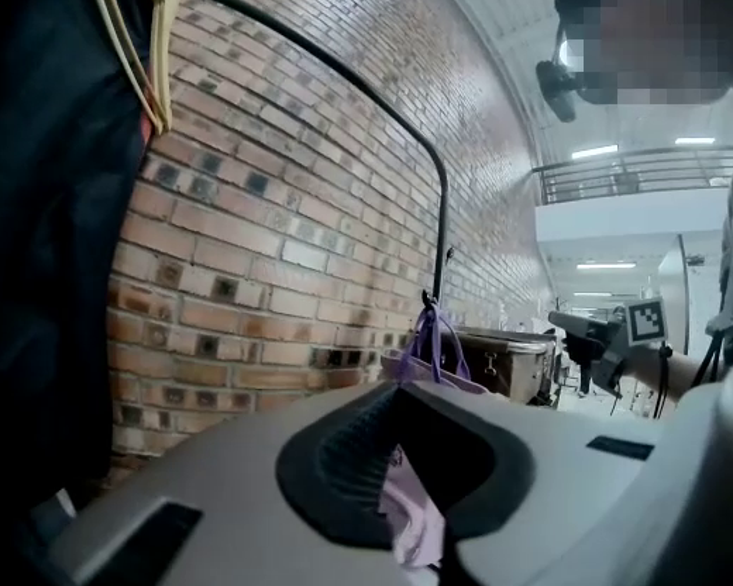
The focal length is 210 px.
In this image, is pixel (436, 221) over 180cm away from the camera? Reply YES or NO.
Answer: NO
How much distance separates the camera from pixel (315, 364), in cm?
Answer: 58.4cm
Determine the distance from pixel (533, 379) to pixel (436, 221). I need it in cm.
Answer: 75.7cm
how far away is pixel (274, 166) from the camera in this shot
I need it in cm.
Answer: 48.0cm
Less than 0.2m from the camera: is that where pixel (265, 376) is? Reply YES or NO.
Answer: NO
